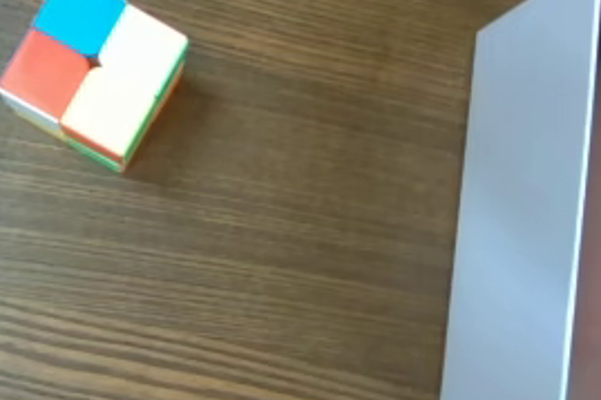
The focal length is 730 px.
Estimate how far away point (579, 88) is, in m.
0.245
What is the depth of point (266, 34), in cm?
31.3
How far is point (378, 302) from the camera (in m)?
0.316
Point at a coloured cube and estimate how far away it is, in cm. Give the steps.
Location: (97, 65)
Edges: (29, 32), (158, 108)
Apparent span = sqrt((158 - 29)^2 + (108 - 32)^2) = 150 px
True span ≈ 5.0 cm
Depth = focal length * true span / apparent span = 730 * 5.0 / 150 = 24.3 cm
